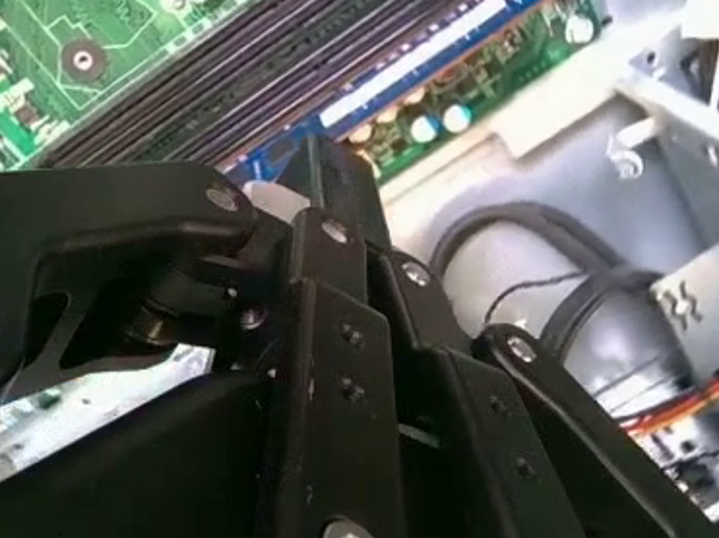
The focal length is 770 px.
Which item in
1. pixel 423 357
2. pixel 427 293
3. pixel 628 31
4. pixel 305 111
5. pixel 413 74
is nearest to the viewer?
pixel 423 357

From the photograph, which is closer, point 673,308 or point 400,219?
point 673,308

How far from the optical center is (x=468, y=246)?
271mm

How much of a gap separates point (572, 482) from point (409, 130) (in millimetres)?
135

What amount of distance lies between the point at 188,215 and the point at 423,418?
0.132 ft

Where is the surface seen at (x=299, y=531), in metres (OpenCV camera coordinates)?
(-0.005, 0.021, 0.064)

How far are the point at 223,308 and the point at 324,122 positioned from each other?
95 millimetres

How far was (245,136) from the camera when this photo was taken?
0.21m

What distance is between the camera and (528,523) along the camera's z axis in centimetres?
7.8

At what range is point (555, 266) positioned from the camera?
28.1 cm

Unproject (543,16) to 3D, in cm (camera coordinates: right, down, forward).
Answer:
(5.3, -7.3, 21.9)

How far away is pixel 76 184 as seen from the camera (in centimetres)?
9.3

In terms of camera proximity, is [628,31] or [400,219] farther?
[400,219]

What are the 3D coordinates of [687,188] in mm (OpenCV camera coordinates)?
(107, -27, 257)

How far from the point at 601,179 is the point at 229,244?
7.47 inches

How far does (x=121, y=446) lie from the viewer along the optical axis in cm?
7.0

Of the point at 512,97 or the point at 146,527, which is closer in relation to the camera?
the point at 146,527

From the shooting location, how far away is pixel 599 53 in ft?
0.77

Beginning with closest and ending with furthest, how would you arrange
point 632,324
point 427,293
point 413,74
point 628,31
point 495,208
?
point 427,293 → point 413,74 → point 628,31 → point 495,208 → point 632,324

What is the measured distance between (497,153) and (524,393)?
15.5 cm

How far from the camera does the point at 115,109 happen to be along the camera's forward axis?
202 millimetres

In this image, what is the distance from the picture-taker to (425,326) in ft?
0.37

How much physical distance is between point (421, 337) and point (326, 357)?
25mm
